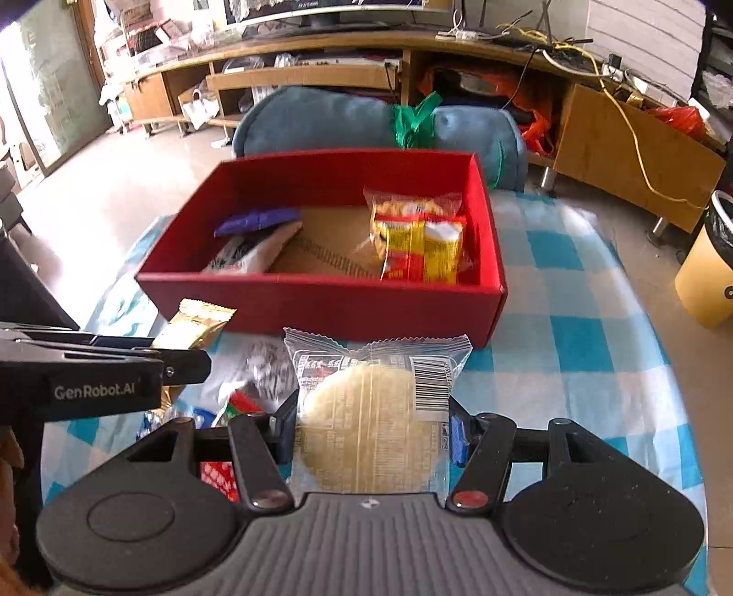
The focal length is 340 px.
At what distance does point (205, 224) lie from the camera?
317 millimetres

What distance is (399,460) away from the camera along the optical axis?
0.105 m

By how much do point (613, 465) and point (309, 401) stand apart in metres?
0.097

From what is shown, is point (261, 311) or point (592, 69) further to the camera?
point (592, 69)

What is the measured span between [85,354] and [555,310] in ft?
1.051

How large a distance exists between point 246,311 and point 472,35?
0.857 m

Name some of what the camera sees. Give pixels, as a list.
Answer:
- clear-wrapped round cake (366,424)

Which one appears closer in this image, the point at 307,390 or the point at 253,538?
the point at 253,538

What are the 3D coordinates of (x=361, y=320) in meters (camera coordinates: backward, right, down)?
(-0.237, -0.006, 0.001)

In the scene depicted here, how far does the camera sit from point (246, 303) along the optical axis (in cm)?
23.8

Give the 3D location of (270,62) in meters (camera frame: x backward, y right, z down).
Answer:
(-0.795, -0.303, -0.785)

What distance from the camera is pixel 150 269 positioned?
249 millimetres

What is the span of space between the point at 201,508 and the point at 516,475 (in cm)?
20.3

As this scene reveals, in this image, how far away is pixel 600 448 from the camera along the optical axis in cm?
6.6

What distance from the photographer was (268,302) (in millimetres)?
235

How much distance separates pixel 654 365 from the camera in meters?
0.218

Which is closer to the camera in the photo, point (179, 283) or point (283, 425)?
point (283, 425)

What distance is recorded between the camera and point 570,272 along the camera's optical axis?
0.953 ft
